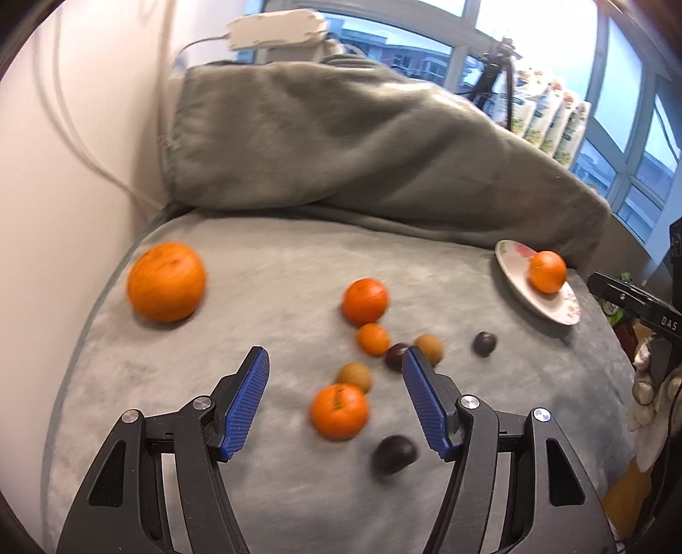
how far away is the point at (505, 138) from the camera in this shot
Roughly is fine.
Answer:
around 263 millimeters
I want to know how far the point at (286, 238) is from the point at (153, 231). Roughly is fine.
Answer:
around 166 millimeters
Please report the distance between the lens and the point at (153, 231). Roughly is fine.
Answer:
around 253 millimeters
Is the point at (286, 238) farther from the camera than the point at (154, 295), or is it the other way around?
Answer:
the point at (286, 238)
